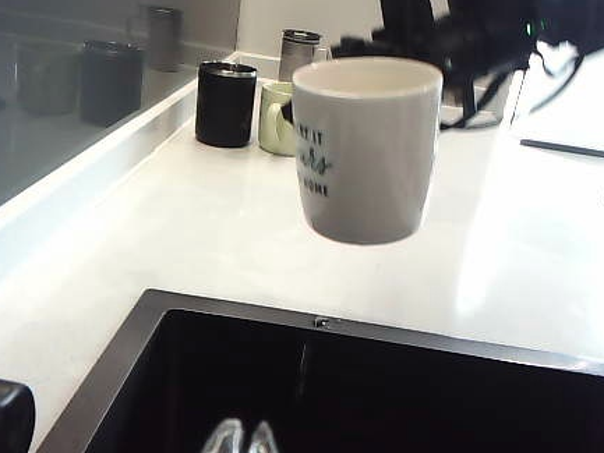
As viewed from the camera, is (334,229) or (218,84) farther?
(218,84)

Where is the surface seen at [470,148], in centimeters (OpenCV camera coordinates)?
(30.2, -14.0, 112.6)

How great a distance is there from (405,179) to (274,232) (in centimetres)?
32.5

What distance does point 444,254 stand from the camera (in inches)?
26.73

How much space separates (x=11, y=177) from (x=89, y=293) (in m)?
0.116

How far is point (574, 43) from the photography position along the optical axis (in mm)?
466

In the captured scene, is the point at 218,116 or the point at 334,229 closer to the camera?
the point at 334,229

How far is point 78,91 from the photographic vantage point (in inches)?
24.45

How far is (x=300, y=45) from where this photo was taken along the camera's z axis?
50.16 inches

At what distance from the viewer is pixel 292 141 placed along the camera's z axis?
89.5 centimetres

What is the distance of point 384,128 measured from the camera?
34.4cm

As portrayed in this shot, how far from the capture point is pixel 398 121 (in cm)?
34.4

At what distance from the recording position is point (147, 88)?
0.833m

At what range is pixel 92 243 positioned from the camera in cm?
60.1

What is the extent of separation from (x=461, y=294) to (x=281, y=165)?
1.222 feet

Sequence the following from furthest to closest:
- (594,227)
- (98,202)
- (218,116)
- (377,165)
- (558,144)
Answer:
(558,144)
(218,116)
(594,227)
(98,202)
(377,165)

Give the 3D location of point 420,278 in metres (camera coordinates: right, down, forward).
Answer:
(0.115, 0.050, 0.617)

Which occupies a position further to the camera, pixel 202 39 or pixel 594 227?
pixel 202 39

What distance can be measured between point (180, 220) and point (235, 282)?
14.1cm

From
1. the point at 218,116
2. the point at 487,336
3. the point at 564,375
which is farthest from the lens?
the point at 218,116

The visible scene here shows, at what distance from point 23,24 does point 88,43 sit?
0.132 metres

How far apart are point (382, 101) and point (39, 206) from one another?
34.7 cm

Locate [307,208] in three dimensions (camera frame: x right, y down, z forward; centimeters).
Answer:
(0.3, -1.1, 39.4)
